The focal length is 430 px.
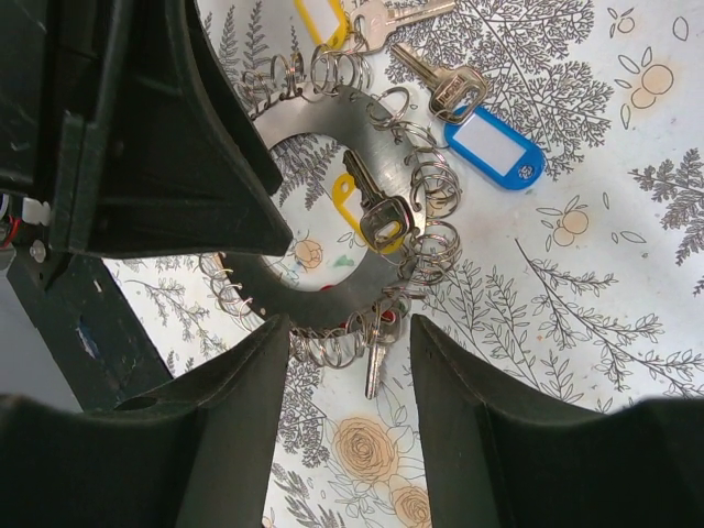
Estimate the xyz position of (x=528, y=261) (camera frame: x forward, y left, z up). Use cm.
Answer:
(19.3, -7.9, 0.3)

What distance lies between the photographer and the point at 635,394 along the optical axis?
0.590ft

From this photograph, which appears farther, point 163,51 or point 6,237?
point 6,237

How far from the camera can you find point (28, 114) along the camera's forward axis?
11.3 centimetres

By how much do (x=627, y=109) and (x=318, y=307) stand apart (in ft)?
0.561

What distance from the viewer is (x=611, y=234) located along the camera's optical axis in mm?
176

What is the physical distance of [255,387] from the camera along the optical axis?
97 mm

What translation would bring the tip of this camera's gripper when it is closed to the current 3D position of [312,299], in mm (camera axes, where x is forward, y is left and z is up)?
(97, 21, 2)

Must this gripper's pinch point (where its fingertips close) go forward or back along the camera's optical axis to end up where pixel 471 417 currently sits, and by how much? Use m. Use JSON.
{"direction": "back", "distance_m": 0.078}

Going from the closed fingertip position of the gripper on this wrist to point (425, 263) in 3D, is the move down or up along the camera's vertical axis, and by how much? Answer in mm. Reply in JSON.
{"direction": "up", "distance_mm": 22}

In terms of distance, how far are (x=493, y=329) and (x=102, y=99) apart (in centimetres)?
17.7

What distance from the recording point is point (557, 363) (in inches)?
7.58

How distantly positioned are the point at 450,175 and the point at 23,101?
0.528 ft

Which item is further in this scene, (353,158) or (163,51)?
(353,158)

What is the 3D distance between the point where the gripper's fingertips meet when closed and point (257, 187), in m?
0.061

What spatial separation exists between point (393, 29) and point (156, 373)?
28.3 centimetres

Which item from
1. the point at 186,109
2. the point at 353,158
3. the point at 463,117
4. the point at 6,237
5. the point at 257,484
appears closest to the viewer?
the point at 257,484

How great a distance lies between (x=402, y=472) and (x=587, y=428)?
0.218 metres

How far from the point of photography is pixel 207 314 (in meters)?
0.291

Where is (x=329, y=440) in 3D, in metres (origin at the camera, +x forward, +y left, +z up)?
(0.257, 0.014, -0.102)

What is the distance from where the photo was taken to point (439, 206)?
208 millimetres

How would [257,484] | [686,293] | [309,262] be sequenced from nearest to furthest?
[257,484] < [686,293] < [309,262]

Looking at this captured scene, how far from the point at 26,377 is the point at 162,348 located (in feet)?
0.702

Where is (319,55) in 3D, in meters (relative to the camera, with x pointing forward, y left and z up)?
(0.227, 0.017, 0.113)

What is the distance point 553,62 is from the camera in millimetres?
178

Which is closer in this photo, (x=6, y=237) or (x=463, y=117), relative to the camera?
(x=463, y=117)

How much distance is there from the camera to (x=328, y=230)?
23.9cm
